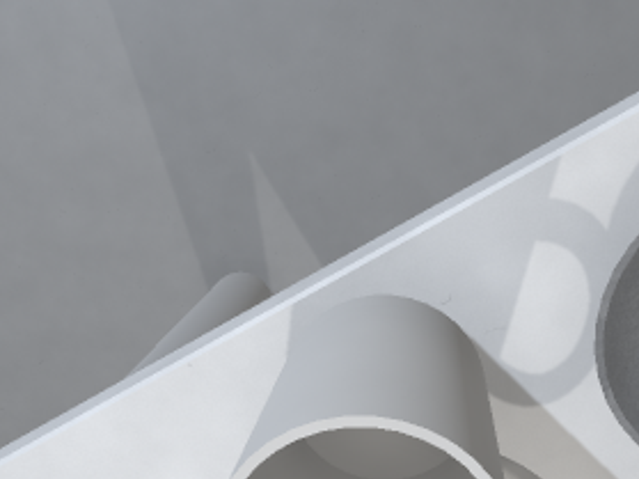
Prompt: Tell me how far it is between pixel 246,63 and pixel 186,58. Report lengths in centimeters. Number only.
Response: 8.2

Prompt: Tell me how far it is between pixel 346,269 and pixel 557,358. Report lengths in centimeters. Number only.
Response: 8.7

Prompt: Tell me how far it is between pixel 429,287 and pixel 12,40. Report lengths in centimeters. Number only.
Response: 98.7

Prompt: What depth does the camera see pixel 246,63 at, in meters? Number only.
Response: 1.063

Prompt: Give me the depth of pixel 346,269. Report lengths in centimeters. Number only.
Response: 27.8

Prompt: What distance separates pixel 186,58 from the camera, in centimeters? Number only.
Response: 107.3

